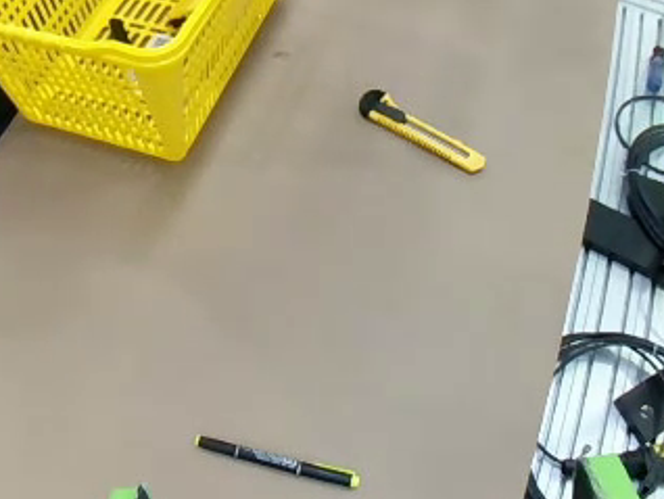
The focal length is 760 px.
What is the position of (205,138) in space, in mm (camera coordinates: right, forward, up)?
(-127, 749, 112)

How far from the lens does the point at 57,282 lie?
2.171ft

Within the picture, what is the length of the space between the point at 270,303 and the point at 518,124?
329 mm

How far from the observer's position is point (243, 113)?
0.77m

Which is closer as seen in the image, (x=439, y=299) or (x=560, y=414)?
(x=439, y=299)

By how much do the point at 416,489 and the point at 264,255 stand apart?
249 mm

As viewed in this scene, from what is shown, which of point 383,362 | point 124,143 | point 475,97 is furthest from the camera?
point 475,97

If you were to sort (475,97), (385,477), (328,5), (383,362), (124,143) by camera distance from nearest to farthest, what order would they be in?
(385,477) → (383,362) → (124,143) → (475,97) → (328,5)

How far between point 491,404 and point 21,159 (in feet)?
1.70

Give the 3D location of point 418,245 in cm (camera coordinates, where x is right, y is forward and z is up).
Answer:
(8.0, 69.5, 0.4)

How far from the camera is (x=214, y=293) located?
66.4 centimetres

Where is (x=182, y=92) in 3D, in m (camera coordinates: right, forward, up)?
(-0.129, 0.635, 0.135)

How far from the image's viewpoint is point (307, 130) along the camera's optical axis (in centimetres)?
75.8

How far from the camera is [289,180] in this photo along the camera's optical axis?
726 millimetres

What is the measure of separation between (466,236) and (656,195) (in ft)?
1.15

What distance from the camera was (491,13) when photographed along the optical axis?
0.86 metres

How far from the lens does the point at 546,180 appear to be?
0.74m

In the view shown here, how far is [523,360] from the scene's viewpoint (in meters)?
0.64

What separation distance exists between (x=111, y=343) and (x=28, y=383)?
0.08 metres

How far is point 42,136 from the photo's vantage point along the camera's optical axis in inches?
29.40

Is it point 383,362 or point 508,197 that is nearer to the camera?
point 383,362

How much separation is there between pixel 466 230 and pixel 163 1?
0.45 metres
